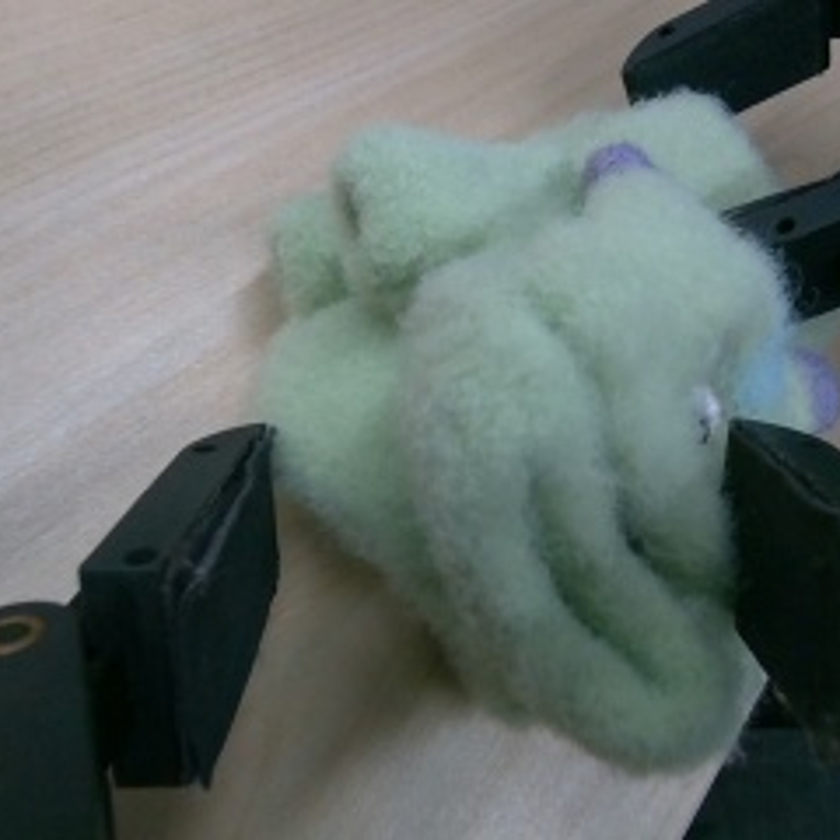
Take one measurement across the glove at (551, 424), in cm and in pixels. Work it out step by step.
Physical size ~ 9.1 cm
Opposite edges: (519, 143), (590, 748)
Apparent size = sqrt((590 - 519)**2 + (748 - 143)**2) = 609 px
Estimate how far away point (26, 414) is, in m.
0.106
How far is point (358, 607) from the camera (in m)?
0.115
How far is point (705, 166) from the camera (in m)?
0.133
